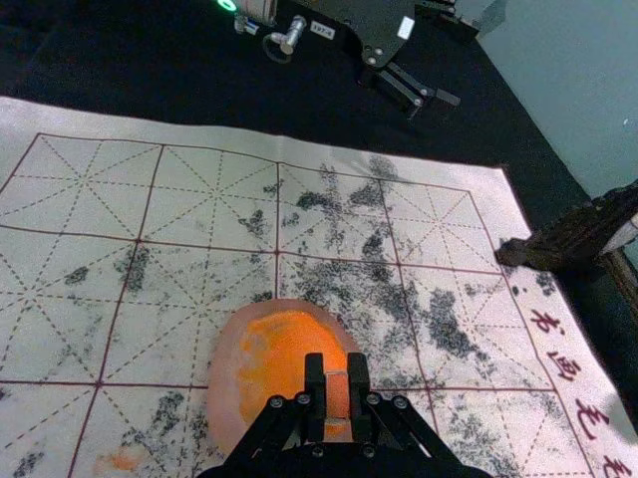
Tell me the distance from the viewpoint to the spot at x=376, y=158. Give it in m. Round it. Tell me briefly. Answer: Relative to the camera, the spot at x=376, y=158 sits at a depth of 0.39 metres.
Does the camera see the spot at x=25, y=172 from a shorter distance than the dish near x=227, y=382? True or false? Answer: false
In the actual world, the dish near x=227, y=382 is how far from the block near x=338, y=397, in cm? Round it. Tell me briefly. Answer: distance from the dish near x=227, y=382 to the block near x=338, y=397 is roughly 9 centimetres
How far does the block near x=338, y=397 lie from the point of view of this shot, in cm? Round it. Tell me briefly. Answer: The block near x=338, y=397 appears at a camera distance of 15 centimetres.
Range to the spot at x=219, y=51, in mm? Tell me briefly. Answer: Measured from the camera, the spot at x=219, y=51 is 450 millimetres away.
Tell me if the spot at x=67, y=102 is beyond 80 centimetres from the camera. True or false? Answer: false
